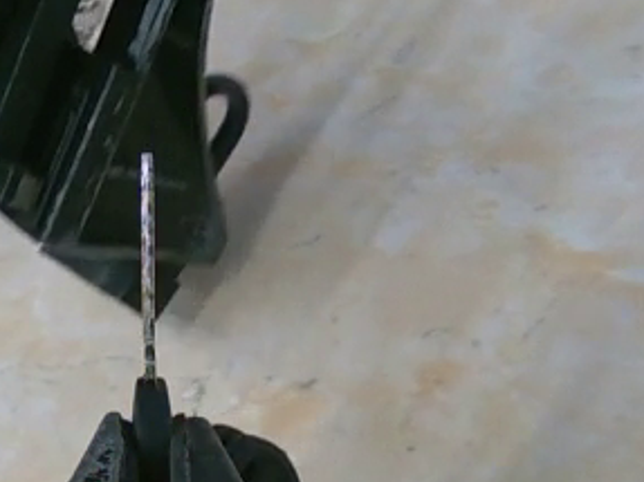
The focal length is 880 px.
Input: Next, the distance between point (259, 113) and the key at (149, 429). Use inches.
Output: 9.5 in
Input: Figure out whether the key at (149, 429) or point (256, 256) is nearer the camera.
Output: the key at (149, 429)
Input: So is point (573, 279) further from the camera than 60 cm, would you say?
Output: no
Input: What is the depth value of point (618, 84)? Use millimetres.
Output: 290 mm
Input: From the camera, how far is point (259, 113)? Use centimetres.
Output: 35.5 cm
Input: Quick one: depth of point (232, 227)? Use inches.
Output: 13.0 in
